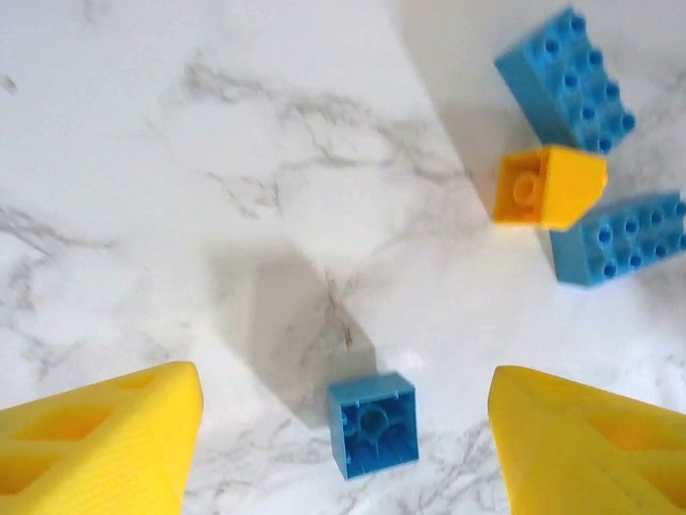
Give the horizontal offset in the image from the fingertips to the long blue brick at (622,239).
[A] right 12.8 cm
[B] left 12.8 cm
A

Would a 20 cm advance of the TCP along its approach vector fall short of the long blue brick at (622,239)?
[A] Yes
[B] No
B

